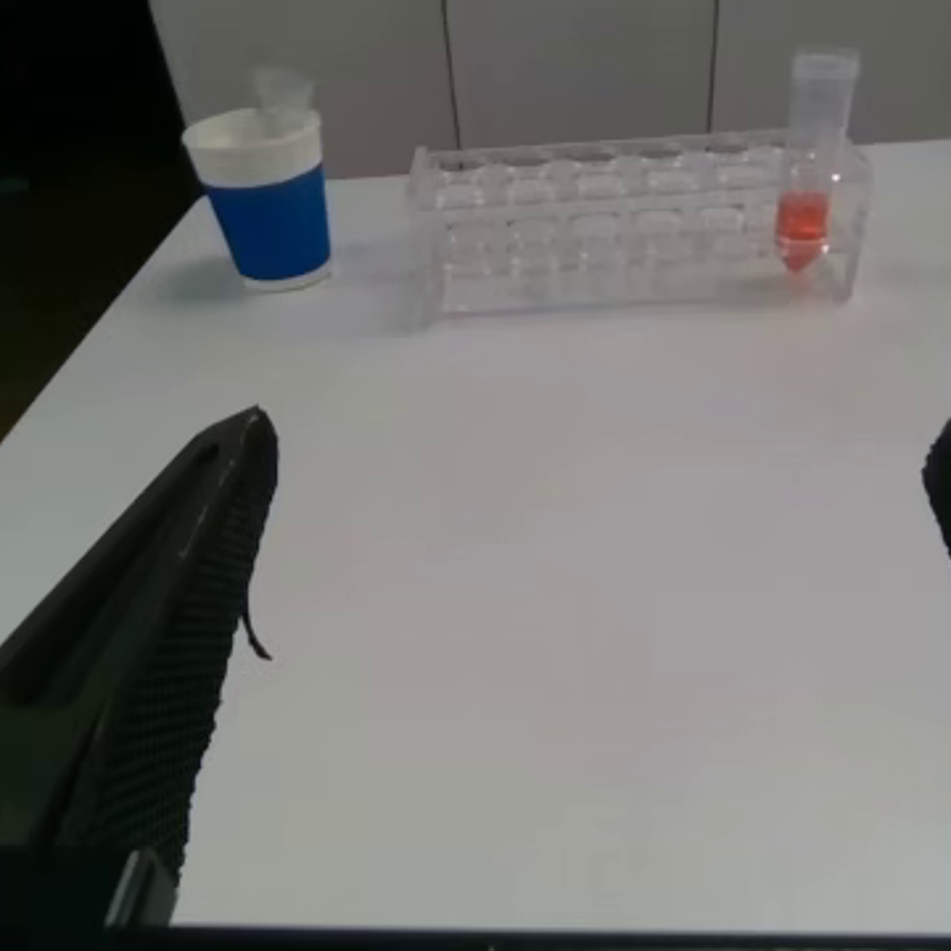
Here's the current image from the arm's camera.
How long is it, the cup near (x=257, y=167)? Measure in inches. Roughly 4.3 inches
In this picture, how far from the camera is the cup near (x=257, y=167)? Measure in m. Roughly 0.468 meters
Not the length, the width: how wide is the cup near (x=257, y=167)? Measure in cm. Roughly 6.3 centimeters
